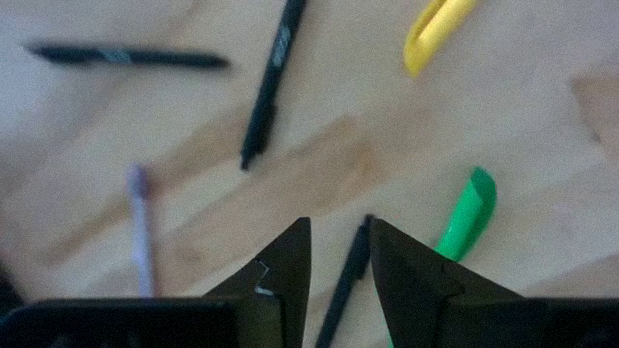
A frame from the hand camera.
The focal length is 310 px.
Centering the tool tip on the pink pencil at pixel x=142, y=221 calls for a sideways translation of 5.6 inches left.
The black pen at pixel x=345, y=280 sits 4.6 inches from the gripper's fingertips.
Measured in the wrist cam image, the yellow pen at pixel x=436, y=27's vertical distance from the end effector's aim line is 2.9 inches up.
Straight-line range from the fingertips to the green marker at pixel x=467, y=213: 4.3 inches.
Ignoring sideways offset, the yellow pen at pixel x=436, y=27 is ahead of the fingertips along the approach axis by 3.4 inches.
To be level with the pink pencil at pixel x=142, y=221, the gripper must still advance 4.7 inches.
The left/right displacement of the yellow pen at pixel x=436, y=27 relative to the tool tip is 2.2 inches right.
